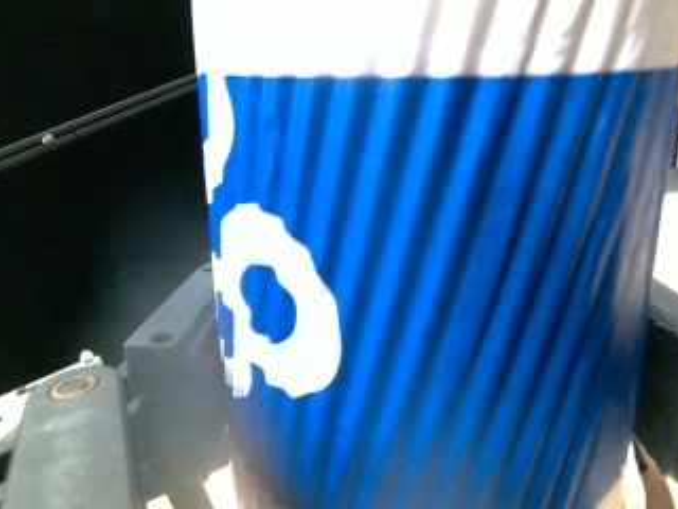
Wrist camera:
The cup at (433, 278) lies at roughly 49 millimetres from the camera.
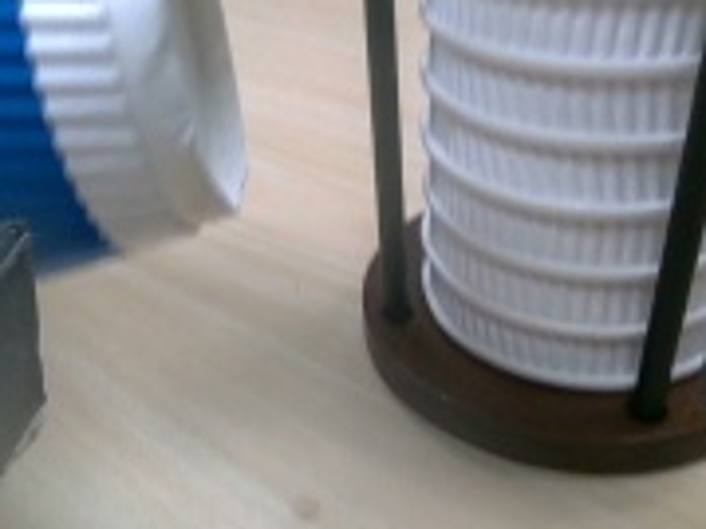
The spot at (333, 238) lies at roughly 277 millimetres from the camera.
